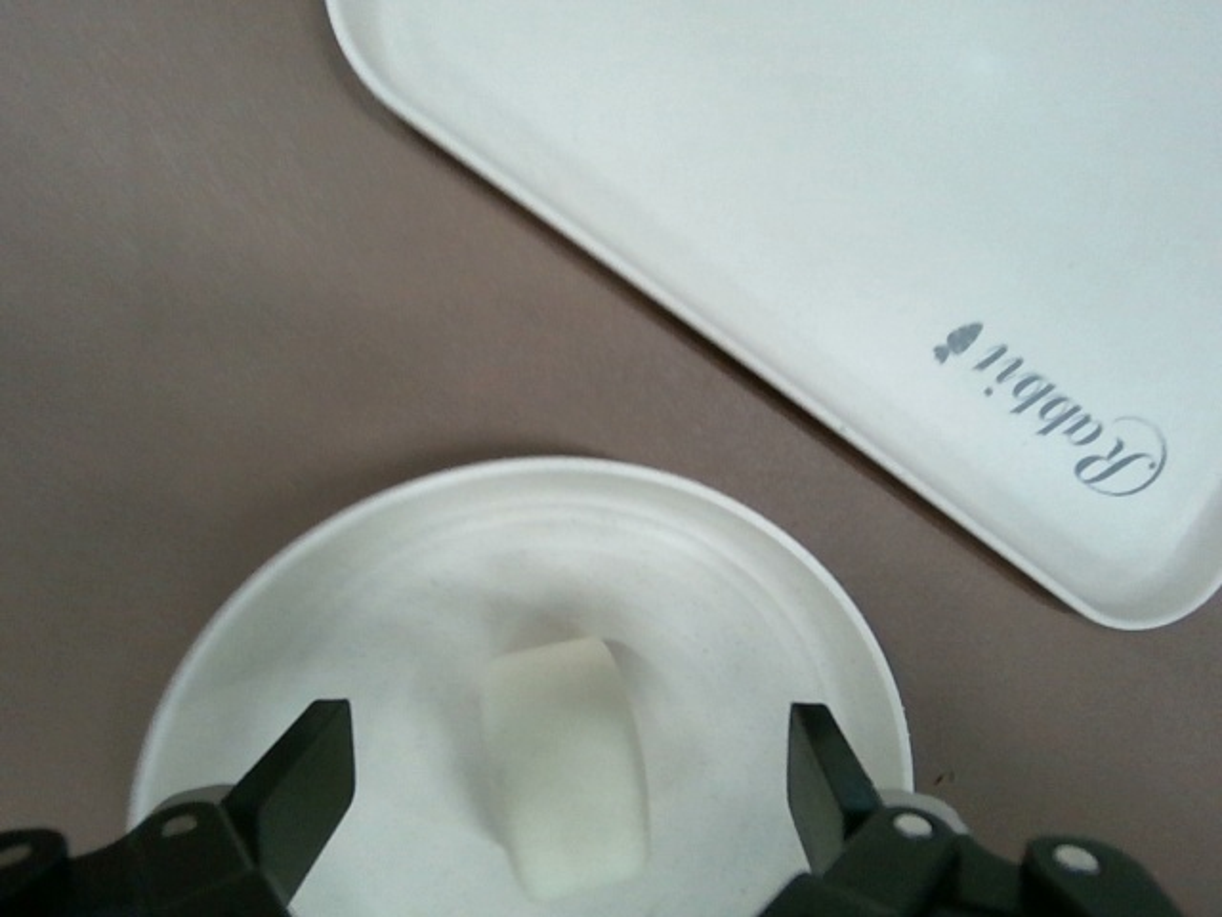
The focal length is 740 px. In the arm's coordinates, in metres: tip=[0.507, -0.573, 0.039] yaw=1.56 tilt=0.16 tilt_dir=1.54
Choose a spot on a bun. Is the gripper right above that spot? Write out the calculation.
Bun: at (564, 791)
Where the gripper would land: (566, 729)
Gap right in the picture ≈ -0.002 m
Gap up in the picture ≈ -0.013 m
Picture right, in the arm's axes = (cos(yaw), sin(yaw)) = (cos(1.56), sin(1.56)) = (0.011, 1.000)
Picture up, in the arm's axes = (-sin(yaw), cos(yaw)) = (-1.000, 0.011)
Move = gap right × picture right + gap up × picture up = -0.002 × (0.011, 1.000) + (-0.013) × (-1.000, 0.011) = (0.013, -0.002) m
Goal = tip + move = (0.507, -0.573) + (0.013, -0.002) = (0.520, -0.575) m
Distance to move = √(0.013² + (-0.002)²) = 0.013 m
Lined up (within 0.02 m)? 0.013 < 0.02, so yes
